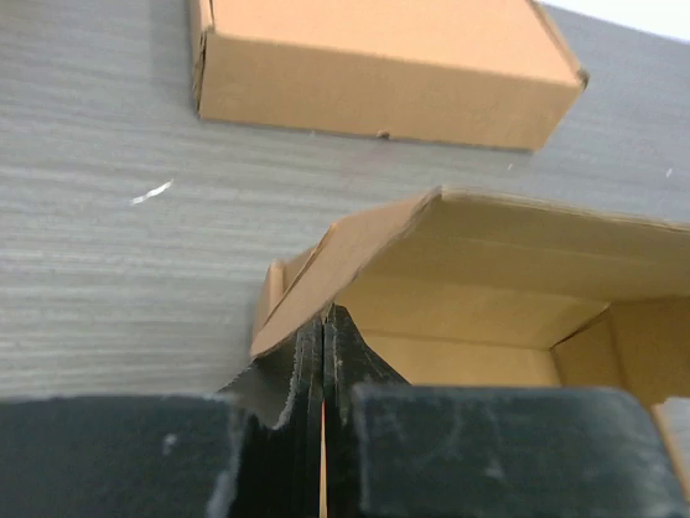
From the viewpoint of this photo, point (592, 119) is 446 millimetres away.
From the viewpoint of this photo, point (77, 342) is 208 millimetres away.
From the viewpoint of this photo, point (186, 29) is 337 millimetres away.
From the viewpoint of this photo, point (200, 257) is 249 millimetres away.
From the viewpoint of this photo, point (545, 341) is 262 millimetres away.
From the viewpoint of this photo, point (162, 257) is 242 millimetres away.
